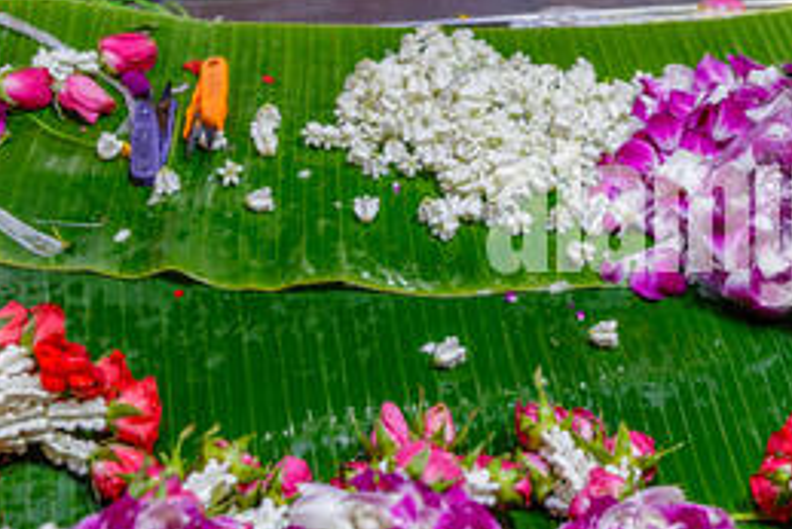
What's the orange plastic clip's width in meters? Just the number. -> 0.03
